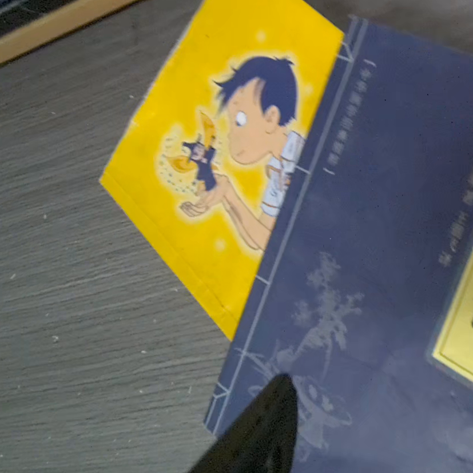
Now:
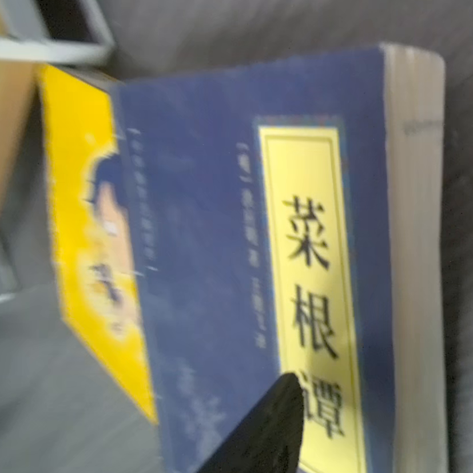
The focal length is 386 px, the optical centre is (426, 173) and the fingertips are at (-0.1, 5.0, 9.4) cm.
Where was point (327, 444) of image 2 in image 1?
out of view
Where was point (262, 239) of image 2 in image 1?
out of view
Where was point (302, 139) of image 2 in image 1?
out of view
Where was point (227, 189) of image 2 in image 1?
[464, 142]
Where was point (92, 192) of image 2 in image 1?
[229, 79]
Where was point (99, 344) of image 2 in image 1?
[152, 216]
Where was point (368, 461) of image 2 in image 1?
out of view
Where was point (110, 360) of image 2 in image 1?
[163, 235]
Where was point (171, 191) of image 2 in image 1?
[393, 121]
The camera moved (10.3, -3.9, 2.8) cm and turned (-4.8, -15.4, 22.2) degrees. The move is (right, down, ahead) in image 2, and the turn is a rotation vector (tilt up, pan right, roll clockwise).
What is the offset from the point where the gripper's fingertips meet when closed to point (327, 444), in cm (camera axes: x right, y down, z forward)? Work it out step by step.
Same point in image 1: out of view, so can't triangulate
Estimated depth ≈ 9.6 cm
Right of the camera ≈ -2.4 cm
Down from the camera ≈ 6.3 cm
Offset = (right, down, depth) - fingertips = (-2.4, 6.3, 9.6) - (-0.1, 5.0, 9.4) = (-2.3, 1.3, 0.2) cm
Between the fingers? maybe
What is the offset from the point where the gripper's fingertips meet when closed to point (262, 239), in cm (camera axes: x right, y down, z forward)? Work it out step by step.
Same point in image 1: out of view, so can't triangulate
Estimated depth ≈ 10.1 cm
Right of the camera = (x - centre x) · depth / focal length = (262 - 426) · 10.1 / 386 = -4.3 cm
Down from the camera = (y - centre y) · depth / focal length = (239 - 173) · 10.1 / 386 = 1.7 cm
Offset = (right, down, depth) - fingertips = (-4.3, 1.7, 10.1) - (-0.1, 5.0, 9.4) = (-4.2, -3.3, 0.7) cm
Between the fingers? no
